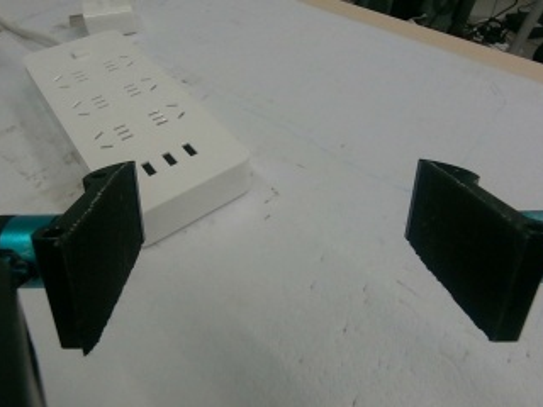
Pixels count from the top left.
Out of the point at <362, 183> and the point at <151, 165>, the one further from the camera is the point at <362, 183>.
Looking through the camera, the point at <241, 24> is about 40.2 centimeters away.
From the viewpoint, the point at <372, 292> is farther than the point at <16, 263> by approximately 12.8 centimeters.
In this image, the depth of the point at <41, 138> is roughly 27.1 centimeters.
Going straight from the point at <372, 292> to the point at <16, 263> covers 17.1 centimeters.
From where the picture was taken, the point at <263, 336> is about 18.3 centimeters away.
The 3D distance between the point at <362, 183> and the point at <151, 165> comes to 13.8 centimeters.
